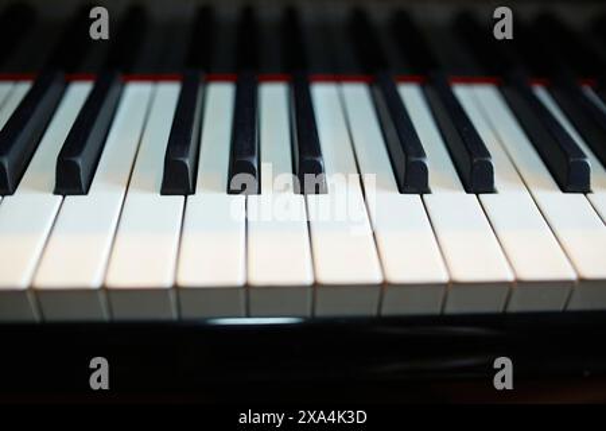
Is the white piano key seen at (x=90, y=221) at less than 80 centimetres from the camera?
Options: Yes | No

Yes

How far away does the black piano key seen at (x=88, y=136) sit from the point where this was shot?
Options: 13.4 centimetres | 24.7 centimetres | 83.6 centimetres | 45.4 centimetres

45.4 centimetres

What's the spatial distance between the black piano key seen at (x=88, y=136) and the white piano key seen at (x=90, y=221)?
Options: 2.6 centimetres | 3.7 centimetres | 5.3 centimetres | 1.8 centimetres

5.3 centimetres

